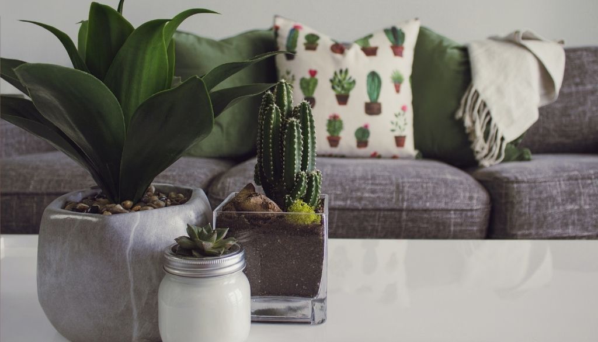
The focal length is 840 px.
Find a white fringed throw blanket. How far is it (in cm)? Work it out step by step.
Pixel: (508, 89)
Endpoints: (475, 157), (538, 35)
Apparent size = √((538 - 475)² + (157 - 35)²) = 137 px
True size ≈ 43.0 cm
Distance = focal length × true size / apparent size = 840 × 43.0 / 137 = 263.6 cm
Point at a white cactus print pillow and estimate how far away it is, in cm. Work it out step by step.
Pixel: (354, 87)
Endpoints: (276, 17), (416, 152)
Apparent size = √((416 - 276)² + (152 - 17)²) = 194 px
True size ≈ 61.3 cm
Distance = focal length × true size / apparent size = 840 × 61.3 / 194 = 265.4 cm
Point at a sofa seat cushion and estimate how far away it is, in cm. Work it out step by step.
Pixel: (388, 198)
Endpoints: (216, 181), (489, 208)
Apparent size = √((489 - 216)² + (208 - 181)²) = 274 px
True size ≈ 73.3 cm
Distance = focal length × true size / apparent size = 840 × 73.3 / 274 = 224.7 cm
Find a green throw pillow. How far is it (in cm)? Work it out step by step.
Pixel: (445, 100)
Endpoints: (422, 26), (464, 166)
Apparent size = √((464 - 422)² + (166 - 26)²) = 146 px
True size ≈ 47.0 cm
Distance = focal length × true size / apparent size = 840 × 47.0 / 146 = 270.4 cm
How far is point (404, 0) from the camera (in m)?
3.176
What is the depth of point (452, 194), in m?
2.243
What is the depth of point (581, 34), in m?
3.202
